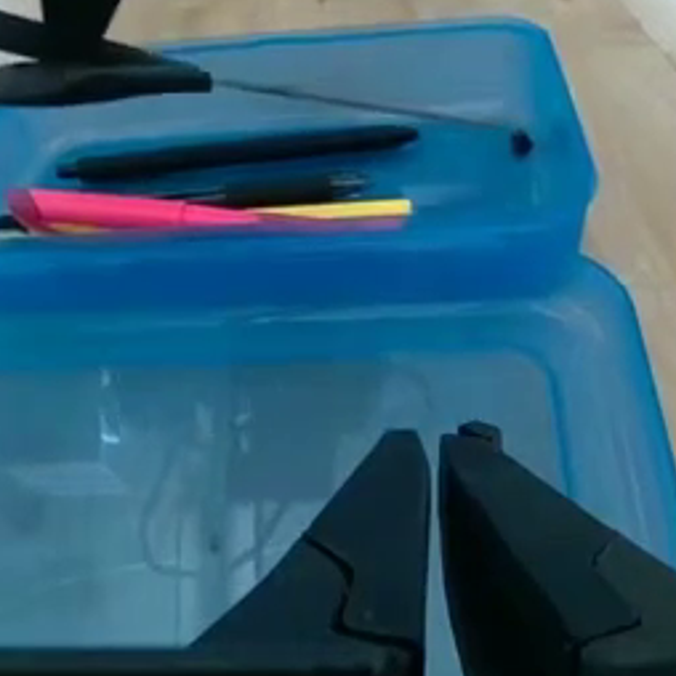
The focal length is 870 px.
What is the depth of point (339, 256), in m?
0.251
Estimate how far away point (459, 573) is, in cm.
9.3
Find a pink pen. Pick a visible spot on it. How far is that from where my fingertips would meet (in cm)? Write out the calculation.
Where the fingertips would meet: at (419, 454), depth ≈ 11.0 cm
Pink pen: at (46, 206), depth ≈ 30.1 cm
Forward = object depth − fingertip depth = 30.1 − 11.0 = 19.1 cm
Right of the fingertips ≈ -11.2 cm
Down from the fingertips ≈ -5.3 cm
Total distance = √(forward² + right² + down²) = √(19.1² + (-11.2)² + (-5.3)²) = 22.8 cm
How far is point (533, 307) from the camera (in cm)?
25.4
